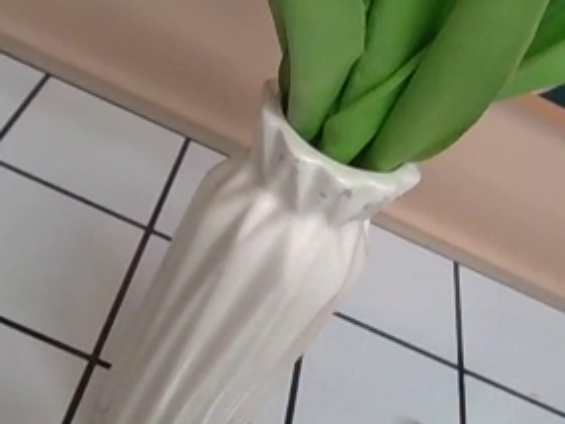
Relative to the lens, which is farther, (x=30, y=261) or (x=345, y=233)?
(x=30, y=261)

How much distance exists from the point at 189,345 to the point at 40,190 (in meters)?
0.200

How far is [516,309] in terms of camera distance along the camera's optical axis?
53.6cm

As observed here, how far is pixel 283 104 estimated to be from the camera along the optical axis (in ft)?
0.741

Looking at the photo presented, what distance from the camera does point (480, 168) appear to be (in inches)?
21.54

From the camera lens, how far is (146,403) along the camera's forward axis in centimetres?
28.4

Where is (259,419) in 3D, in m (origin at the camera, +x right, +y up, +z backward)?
(-0.011, -0.100, -0.376)

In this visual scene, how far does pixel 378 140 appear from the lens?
21.6 cm

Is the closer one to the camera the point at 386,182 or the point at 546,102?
the point at 386,182

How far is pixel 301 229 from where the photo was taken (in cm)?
22.9

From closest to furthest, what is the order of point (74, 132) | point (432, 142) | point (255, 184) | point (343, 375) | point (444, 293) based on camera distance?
point (432, 142)
point (255, 184)
point (343, 375)
point (74, 132)
point (444, 293)

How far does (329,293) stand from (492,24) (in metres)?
0.104

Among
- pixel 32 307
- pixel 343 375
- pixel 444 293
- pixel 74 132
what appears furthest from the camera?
pixel 444 293

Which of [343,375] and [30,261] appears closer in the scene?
[30,261]

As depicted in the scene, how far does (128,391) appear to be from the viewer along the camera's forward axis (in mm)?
291

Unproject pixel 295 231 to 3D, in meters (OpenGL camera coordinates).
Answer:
(0.003, -0.006, -0.230)

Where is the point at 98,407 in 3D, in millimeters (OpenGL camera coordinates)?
(-78, -82, -324)

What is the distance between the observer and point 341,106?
211 mm

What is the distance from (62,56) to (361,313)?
0.268m

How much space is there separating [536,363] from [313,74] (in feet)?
1.199

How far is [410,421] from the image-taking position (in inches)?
16.51

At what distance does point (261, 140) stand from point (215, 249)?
0.128ft

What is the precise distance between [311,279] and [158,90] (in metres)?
0.341
